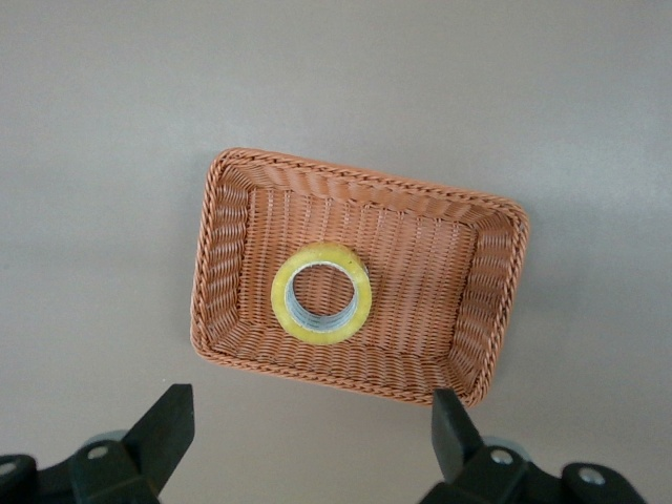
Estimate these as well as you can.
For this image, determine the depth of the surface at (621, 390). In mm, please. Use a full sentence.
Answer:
The depth of the surface at (621, 390) is 517 mm.
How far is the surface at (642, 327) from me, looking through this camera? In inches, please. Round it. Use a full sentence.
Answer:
The surface at (642, 327) is at a depth of 20 in.
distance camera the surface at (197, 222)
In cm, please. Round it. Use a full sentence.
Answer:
The surface at (197, 222) has a depth from the camera of 50 cm.
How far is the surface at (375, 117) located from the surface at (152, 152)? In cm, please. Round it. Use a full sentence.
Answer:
The distance separating the surface at (375, 117) and the surface at (152, 152) is roughly 27 cm.
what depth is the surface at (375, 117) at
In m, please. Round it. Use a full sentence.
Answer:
In camera coordinates, the surface at (375, 117) has a depth of 0.47 m.
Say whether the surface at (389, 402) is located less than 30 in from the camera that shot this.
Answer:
Yes
